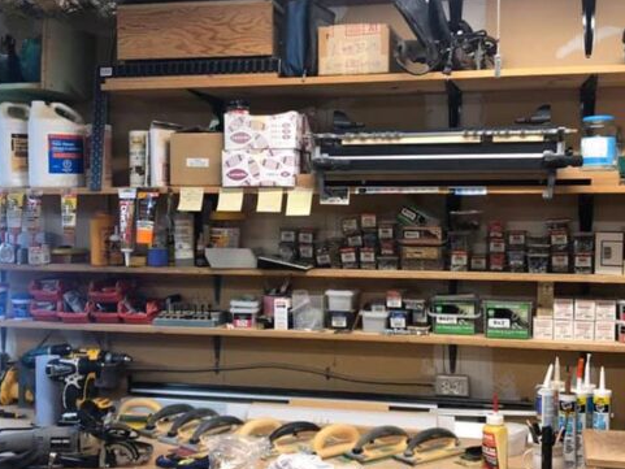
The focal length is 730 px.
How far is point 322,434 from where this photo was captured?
229 cm

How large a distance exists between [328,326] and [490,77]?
3.42 feet

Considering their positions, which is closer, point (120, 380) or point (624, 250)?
point (624, 250)

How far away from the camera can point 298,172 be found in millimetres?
2522

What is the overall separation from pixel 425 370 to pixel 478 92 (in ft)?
3.46

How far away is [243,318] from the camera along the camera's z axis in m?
2.72

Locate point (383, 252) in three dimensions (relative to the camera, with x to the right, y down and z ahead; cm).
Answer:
(26, 7, 265)

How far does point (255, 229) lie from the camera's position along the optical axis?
2.92 m

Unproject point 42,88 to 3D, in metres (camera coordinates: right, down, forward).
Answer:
(-1.03, -0.55, 2.83)

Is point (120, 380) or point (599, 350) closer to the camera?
point (599, 350)

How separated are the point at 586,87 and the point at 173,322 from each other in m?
1.71

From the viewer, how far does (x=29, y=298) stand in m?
2.98

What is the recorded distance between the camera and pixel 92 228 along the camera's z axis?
9.43 ft

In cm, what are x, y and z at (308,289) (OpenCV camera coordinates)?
(-1, 21, 285)

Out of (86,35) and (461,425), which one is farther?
(86,35)

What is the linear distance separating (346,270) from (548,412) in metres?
0.85

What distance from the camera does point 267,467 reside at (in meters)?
2.14

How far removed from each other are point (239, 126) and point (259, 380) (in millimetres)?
1023

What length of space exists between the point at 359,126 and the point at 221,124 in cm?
57

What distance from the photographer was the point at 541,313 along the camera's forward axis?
249 cm

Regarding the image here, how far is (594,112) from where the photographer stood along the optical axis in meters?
2.56
